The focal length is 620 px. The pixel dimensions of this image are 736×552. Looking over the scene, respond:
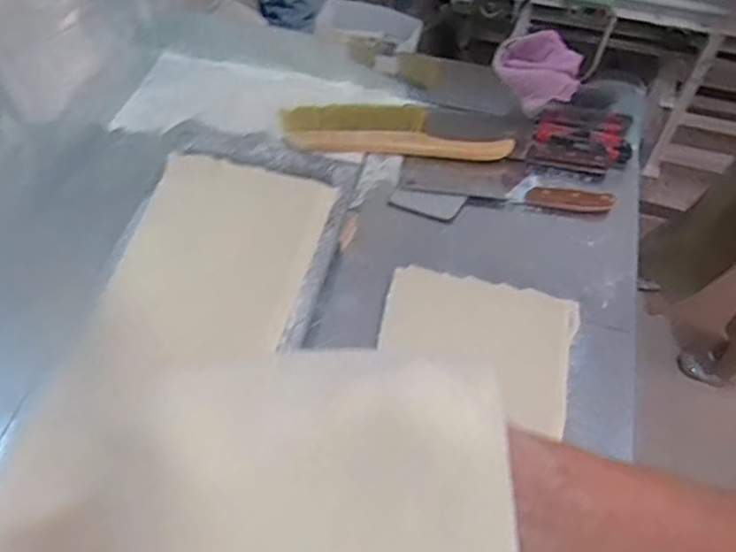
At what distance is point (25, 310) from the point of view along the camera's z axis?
2.603 ft

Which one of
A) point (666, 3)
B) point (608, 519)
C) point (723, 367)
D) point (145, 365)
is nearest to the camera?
point (608, 519)

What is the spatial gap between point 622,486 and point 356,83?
33.37 inches

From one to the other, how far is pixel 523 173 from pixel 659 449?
55.12 inches

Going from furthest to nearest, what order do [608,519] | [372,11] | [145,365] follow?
[372,11] → [145,365] → [608,519]

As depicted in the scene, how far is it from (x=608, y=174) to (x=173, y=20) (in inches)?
29.70

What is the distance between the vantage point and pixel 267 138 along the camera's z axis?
0.96 m

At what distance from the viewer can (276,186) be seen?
33.04 inches

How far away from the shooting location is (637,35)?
171.8cm

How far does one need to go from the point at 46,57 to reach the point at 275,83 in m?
0.38

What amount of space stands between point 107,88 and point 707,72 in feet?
5.79

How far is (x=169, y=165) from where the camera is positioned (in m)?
0.86

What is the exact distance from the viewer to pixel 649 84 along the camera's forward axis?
6.443 ft

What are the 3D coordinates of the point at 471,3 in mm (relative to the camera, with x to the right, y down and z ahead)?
(285, -754, 1719)

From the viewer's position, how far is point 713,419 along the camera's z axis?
6.243 ft

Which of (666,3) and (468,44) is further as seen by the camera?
(468,44)

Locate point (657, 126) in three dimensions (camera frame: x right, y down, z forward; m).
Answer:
(0.954, -0.491, 2.048)

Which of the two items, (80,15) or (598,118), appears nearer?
(80,15)

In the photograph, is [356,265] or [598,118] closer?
[356,265]

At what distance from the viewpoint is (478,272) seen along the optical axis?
847 mm

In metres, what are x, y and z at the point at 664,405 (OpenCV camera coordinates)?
(0.913, 0.399, 1.913)

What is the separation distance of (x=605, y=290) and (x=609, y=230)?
0.10m

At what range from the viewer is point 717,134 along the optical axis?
201.3 centimetres
